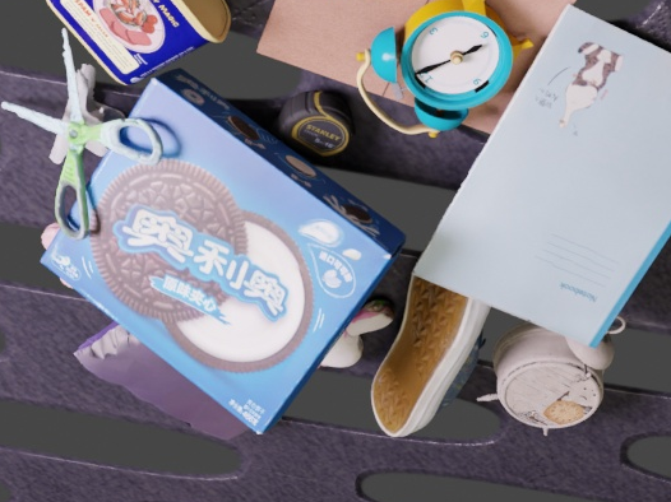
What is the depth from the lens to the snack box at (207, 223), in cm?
94.6
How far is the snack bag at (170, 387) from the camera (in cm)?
110.0
